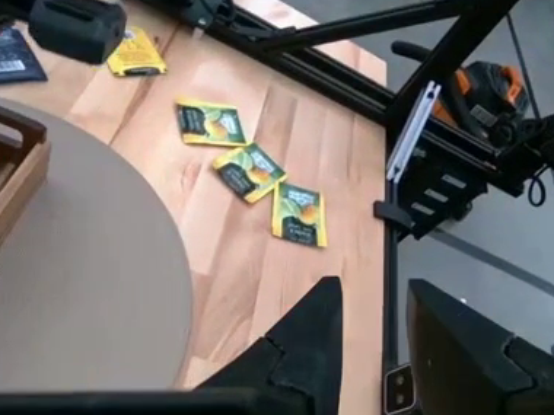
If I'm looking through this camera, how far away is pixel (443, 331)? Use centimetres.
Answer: 7.5cm
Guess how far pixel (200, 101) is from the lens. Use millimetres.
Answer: 590mm
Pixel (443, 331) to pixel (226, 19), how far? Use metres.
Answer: 0.658m
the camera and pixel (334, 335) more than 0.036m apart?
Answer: yes
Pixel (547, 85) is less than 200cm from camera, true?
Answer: no
